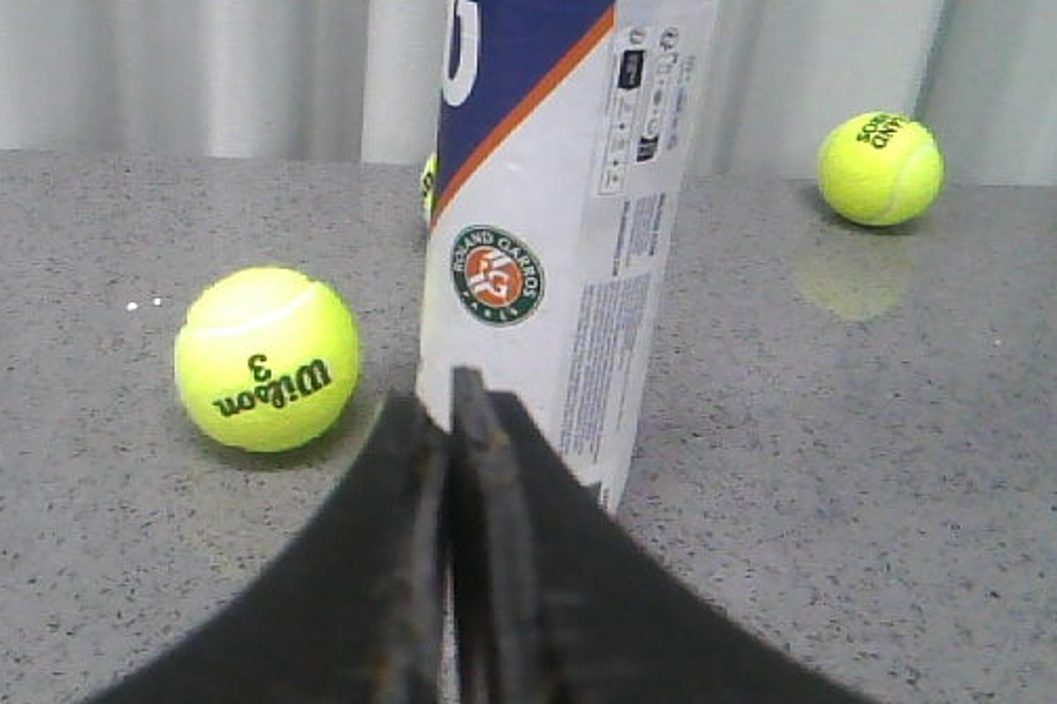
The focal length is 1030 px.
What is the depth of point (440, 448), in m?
0.11
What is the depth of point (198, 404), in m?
0.36
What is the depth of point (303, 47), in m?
0.63
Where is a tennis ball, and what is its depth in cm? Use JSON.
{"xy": [267, 341], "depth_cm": 35.6}
